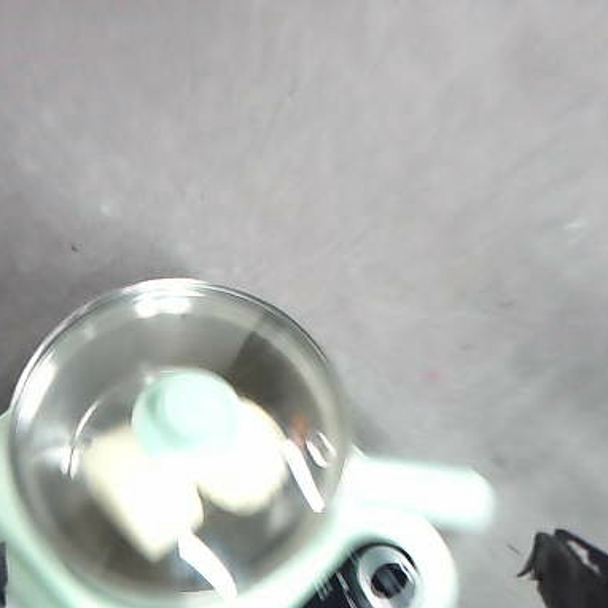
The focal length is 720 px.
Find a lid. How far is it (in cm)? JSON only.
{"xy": [179, 422], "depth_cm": 28.6}
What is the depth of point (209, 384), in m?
0.291
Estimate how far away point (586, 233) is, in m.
0.588
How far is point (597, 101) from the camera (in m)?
0.635
